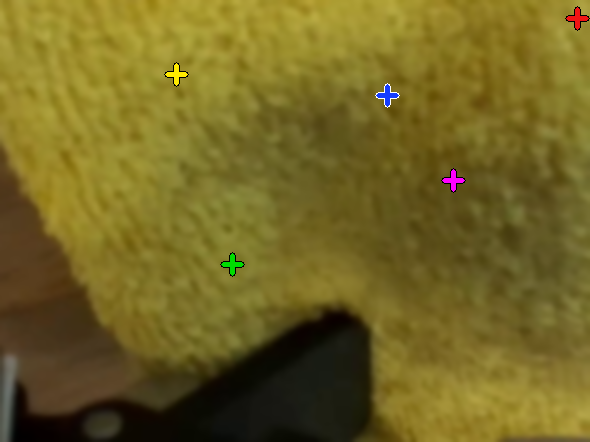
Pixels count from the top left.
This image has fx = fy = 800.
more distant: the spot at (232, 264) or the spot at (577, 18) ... The spot at (232, 264).
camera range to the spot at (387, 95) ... 11.8 cm.
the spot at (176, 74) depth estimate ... 11.2 cm.
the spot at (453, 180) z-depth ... 11.9 cm.
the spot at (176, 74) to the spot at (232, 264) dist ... 3.1 cm.
